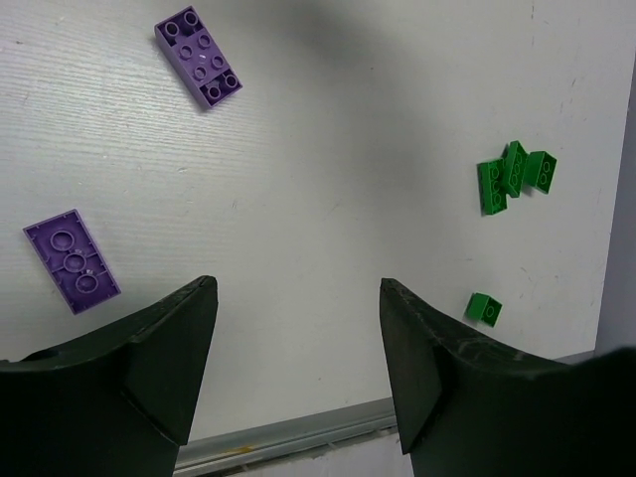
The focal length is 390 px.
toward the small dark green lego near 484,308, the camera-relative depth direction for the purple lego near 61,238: farther
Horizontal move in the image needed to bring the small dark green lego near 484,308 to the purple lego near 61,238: left.
